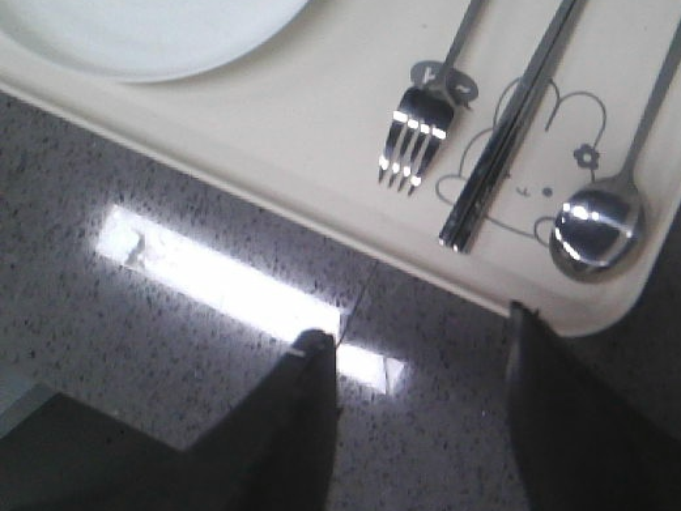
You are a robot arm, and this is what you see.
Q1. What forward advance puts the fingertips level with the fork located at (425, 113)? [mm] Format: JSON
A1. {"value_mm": 178}

